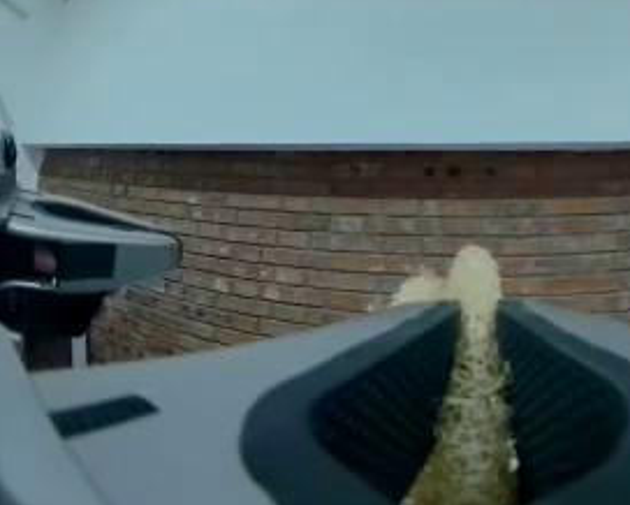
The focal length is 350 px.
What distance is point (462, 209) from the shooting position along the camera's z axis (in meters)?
0.982

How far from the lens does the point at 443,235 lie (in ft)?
3.311

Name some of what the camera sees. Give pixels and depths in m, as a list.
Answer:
- sponge [466,420]: 0.108 m

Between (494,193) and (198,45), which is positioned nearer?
(494,193)

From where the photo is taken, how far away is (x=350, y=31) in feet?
3.276

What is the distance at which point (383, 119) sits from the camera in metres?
0.948

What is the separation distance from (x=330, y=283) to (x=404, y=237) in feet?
0.907

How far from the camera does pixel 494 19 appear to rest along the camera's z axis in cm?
78.4

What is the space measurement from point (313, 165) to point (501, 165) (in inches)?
24.32

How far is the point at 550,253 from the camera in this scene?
868mm

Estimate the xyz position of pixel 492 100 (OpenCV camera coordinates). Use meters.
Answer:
(0.458, -0.398, 0.803)

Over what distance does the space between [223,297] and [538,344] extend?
1338 millimetres

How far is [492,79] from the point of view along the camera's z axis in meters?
0.800

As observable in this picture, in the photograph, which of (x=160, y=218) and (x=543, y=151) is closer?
(x=543, y=151)

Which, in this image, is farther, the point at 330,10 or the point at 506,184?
the point at 330,10

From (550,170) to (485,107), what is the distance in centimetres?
28.9

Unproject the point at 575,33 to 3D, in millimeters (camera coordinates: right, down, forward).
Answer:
(710, -608, 670)

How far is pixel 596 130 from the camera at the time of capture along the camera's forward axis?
26.49 inches
